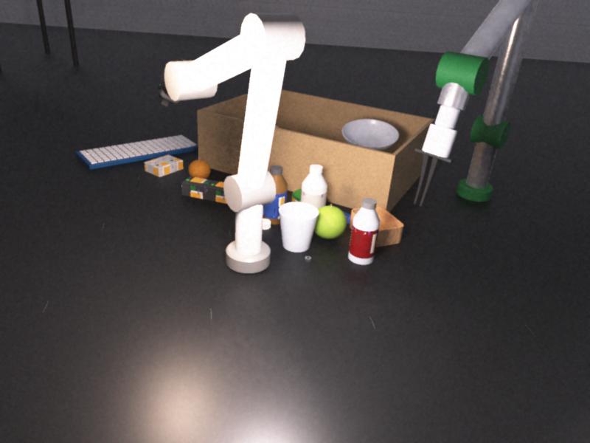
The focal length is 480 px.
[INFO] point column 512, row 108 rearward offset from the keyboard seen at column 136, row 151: 0.90 m
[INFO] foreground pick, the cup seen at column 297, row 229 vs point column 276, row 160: the cup seen at column 297, row 229
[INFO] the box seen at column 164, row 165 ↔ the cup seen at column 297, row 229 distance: 0.55 m
